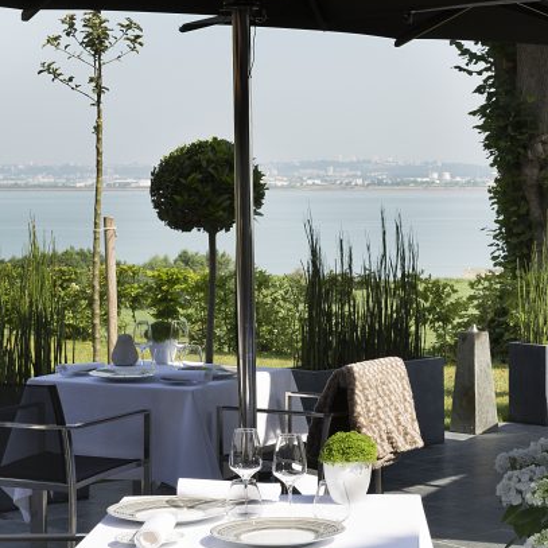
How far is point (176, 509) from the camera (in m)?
3.422
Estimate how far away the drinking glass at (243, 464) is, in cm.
342.2
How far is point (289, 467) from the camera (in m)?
3.463
